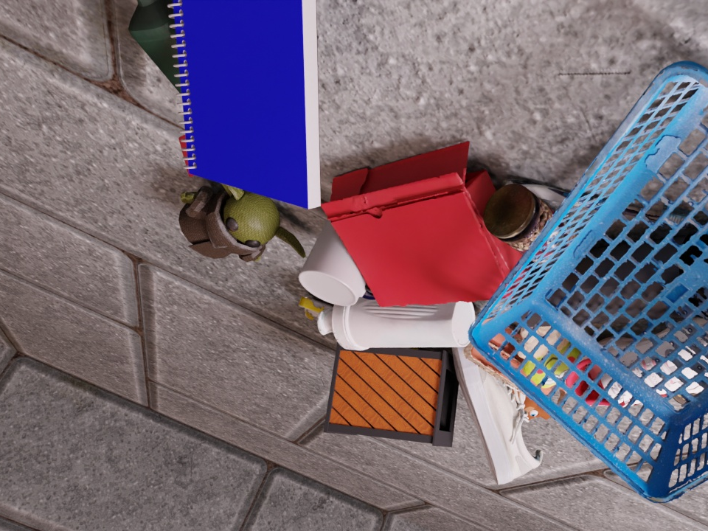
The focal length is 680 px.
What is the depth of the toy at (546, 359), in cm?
93.7
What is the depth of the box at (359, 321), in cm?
112.6
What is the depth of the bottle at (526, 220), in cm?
68.5
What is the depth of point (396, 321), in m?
0.93
